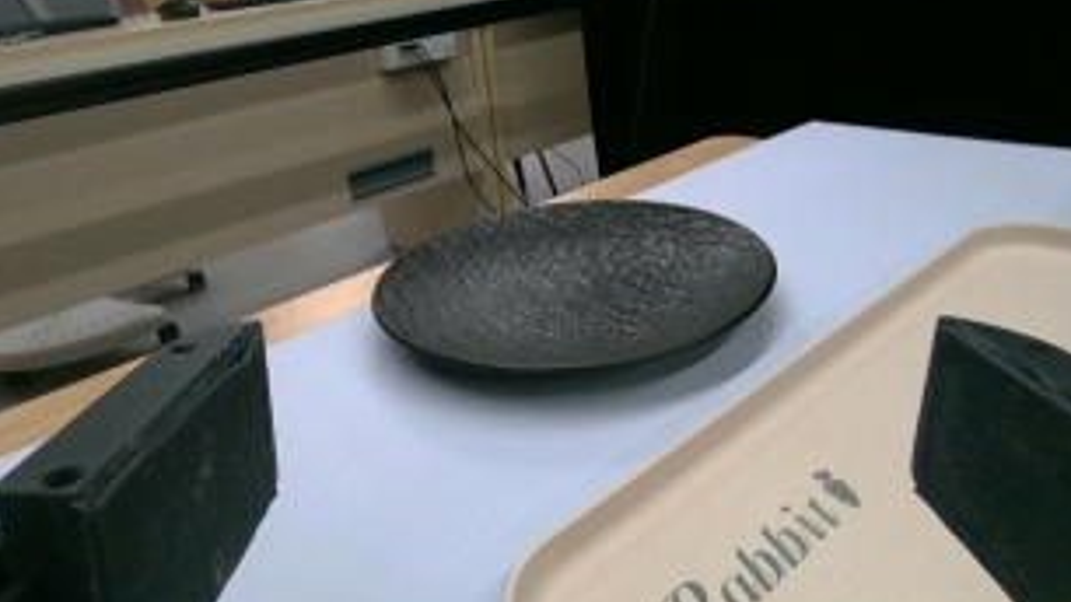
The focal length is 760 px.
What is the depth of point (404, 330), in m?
0.369
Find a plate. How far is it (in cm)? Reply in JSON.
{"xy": [575, 278], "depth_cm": 42.9}
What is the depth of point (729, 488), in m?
0.266
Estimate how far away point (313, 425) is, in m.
0.340
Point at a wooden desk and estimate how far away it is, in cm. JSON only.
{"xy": [117, 85], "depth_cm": 98.9}
